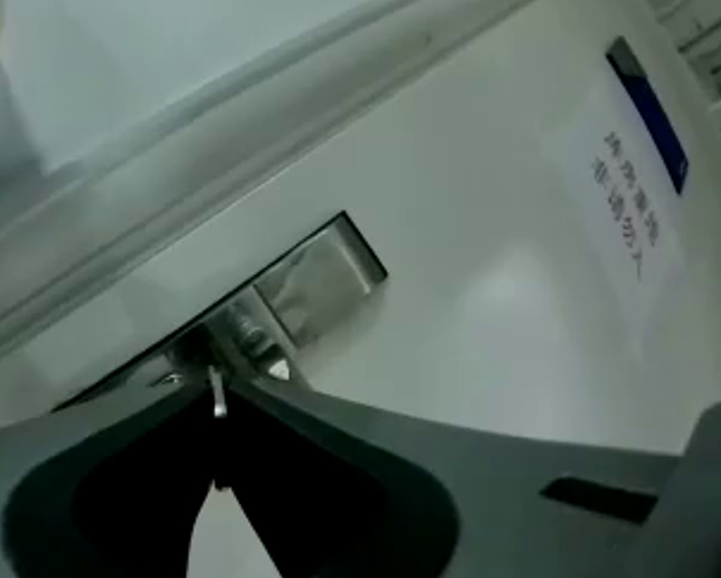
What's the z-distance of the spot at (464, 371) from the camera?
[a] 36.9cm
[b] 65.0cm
a
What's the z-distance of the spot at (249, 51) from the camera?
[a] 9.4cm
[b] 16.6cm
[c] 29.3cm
c
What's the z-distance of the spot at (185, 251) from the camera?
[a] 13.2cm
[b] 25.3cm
b
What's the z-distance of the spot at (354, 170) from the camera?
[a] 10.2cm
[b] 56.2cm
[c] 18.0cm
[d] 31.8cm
d
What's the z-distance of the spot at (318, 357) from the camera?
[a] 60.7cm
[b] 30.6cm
b
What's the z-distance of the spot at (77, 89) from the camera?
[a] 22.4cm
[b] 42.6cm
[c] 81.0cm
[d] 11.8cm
a
